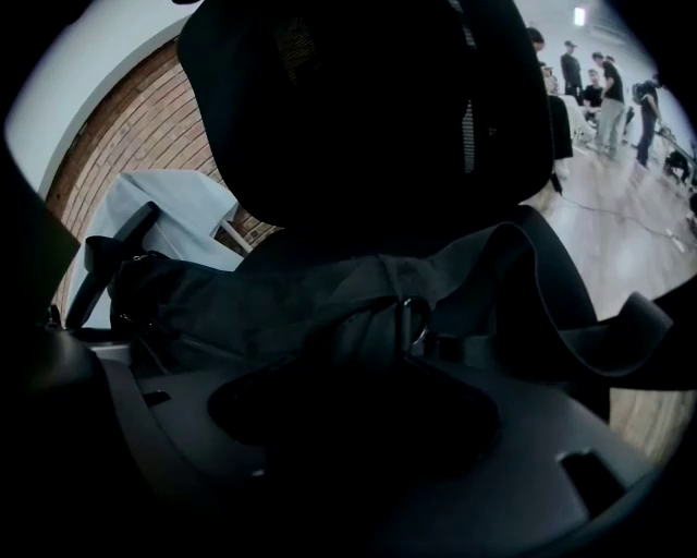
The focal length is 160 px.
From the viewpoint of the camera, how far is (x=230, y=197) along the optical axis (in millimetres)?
616

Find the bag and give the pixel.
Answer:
(272,293)

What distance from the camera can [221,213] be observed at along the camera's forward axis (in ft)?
1.927

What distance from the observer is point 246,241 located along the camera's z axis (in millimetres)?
789
